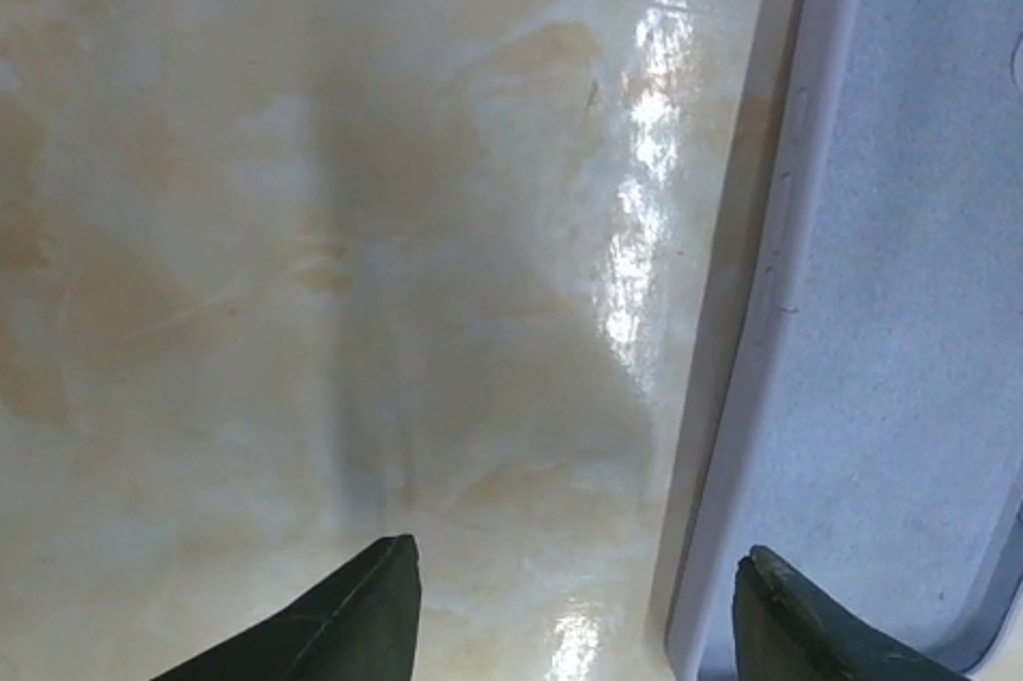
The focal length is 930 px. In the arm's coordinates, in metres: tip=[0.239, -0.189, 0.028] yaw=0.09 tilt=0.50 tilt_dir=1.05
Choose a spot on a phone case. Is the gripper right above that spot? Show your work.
Phone case: pixel (959, 254)
Where the gripper would land: (537, 514)
Error right in the image ≈ 0.076 m
Error up in the image ≈ 0.041 m
Image right, in the arm's axes = (cos(yaw), sin(yaw)) = (cos(0.09), sin(0.09)) = (0.996, 0.090)
Image up, in the arm's axes = (-sin(yaw), cos(yaw)) = (-0.090, 0.996)
Move = error right × image right + error up × image up = 0.076 × (0.996, 0.090) + 0.041 × (-0.090, 0.996) = (0.072, 0.048) m
New position = tip + move = (0.239, -0.189) + (0.072, 0.048) = (0.311, -0.141) m
Distance to move = √(0.072² + 0.048²) = 0.087 m
Lined up (within 0.02 m)? 0.087 ≥ 0.02, so no
